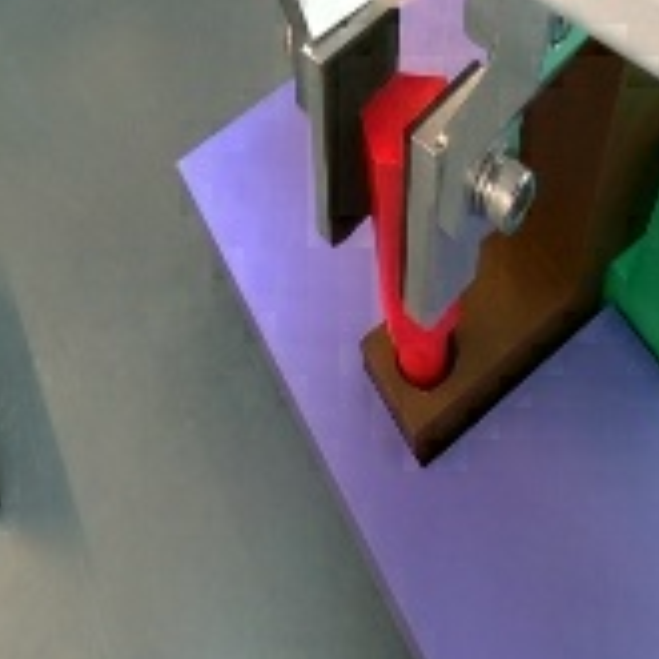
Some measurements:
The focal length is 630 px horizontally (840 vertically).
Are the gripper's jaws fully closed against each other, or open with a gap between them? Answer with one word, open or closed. Open
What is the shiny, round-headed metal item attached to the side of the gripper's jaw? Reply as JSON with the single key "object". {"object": "screw"}
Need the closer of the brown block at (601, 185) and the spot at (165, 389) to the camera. the brown block at (601, 185)
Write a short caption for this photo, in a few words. Gripper with red peg in brown block
